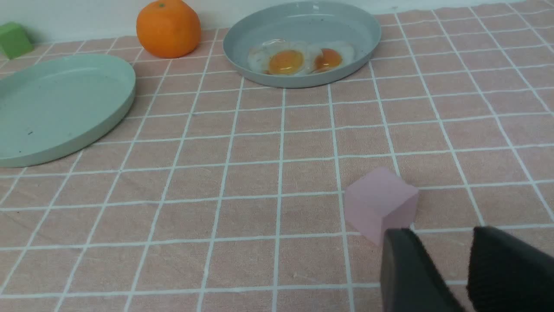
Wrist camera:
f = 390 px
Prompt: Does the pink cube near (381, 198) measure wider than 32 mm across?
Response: yes

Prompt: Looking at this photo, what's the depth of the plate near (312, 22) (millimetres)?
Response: I'd estimate 527 mm.

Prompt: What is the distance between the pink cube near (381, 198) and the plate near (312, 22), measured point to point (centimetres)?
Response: Around 34.7 cm, point to point.

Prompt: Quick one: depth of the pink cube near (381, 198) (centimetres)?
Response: The camera is 25.4 cm from the pink cube near (381, 198).

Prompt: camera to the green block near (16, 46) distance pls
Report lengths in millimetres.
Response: About 537 mm.

